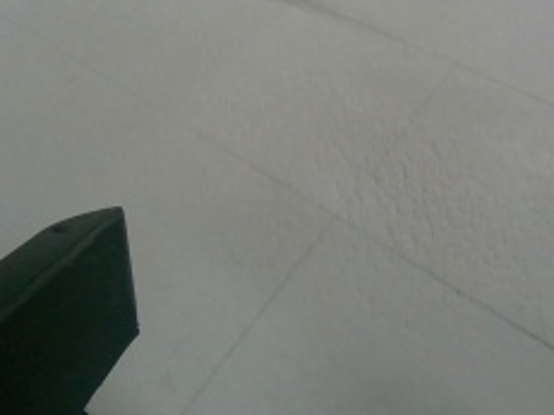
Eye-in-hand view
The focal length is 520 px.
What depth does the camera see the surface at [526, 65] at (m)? Close to 0.22 meters.
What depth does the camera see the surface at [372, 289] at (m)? Close to 0.19 meters.
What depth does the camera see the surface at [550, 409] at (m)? Close to 0.16 meters.
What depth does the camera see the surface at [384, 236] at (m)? Close to 0.20 meters.
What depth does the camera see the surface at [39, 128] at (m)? Close to 0.26 meters.
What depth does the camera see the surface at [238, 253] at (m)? Close to 0.21 meters.
